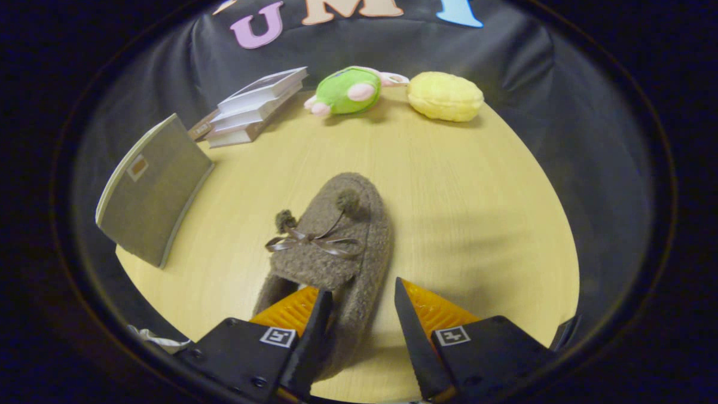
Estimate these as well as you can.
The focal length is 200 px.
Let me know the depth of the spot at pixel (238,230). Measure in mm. I'd estimate 249mm.
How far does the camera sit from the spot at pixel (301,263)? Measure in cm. 13.3cm.
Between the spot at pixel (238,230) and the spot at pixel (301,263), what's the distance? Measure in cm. I get 17.9cm.
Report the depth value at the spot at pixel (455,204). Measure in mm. The camera is 229mm from the spot at pixel (455,204).
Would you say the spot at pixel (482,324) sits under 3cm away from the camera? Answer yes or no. No.
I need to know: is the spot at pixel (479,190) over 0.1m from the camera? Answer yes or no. Yes.
